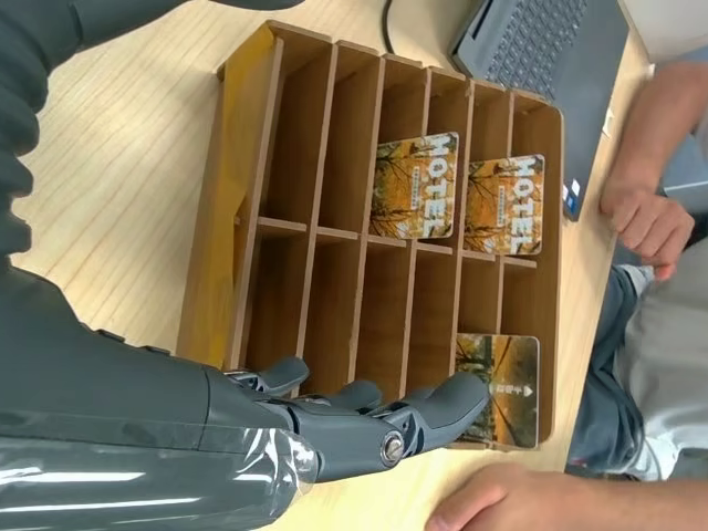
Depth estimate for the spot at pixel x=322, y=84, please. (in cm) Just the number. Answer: 25.5
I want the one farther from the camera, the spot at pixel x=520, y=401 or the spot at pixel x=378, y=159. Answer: spot at pixel x=378, y=159
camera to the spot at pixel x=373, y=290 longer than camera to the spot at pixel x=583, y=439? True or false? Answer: False.
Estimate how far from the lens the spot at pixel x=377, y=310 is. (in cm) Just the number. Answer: 24.9
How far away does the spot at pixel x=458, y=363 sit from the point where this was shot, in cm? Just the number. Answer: 25.3
